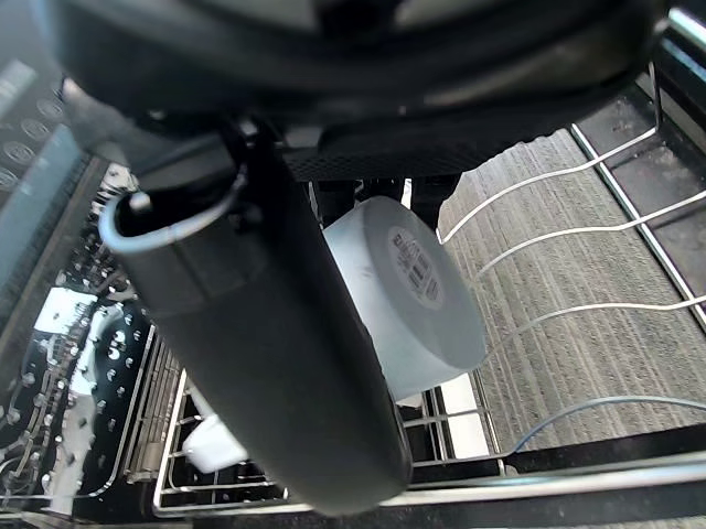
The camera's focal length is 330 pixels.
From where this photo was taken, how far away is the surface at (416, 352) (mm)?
95 millimetres
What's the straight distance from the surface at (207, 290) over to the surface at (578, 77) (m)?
0.060 metres
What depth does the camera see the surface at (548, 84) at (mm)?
46 millimetres
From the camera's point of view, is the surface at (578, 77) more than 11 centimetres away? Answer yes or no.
no
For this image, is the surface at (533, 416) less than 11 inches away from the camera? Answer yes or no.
no
